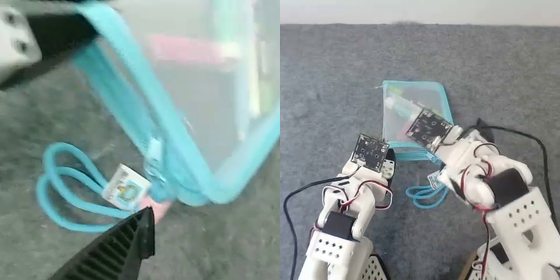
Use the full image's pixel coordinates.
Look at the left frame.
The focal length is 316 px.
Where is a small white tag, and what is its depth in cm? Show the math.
Location: (125, 188)
Endpoints: (115, 206), (137, 172)
Size in pixels = sqrt((137 - 115)^2 + (206 - 172)^2) = 40 px
Actual size: about 3.0 cm
Distance from the camera = focal length * actual size / size in pixels = 316 * 3.0 / 40 = 23.7 cm
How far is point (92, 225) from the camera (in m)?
0.23
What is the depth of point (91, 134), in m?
0.24
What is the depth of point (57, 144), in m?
0.23
